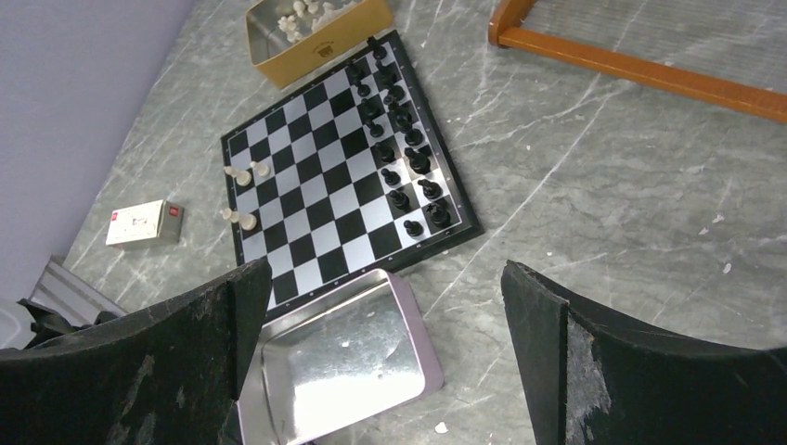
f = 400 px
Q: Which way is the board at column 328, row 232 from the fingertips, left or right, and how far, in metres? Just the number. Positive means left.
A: 0.07
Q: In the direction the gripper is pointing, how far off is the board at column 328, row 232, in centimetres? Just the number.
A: 19
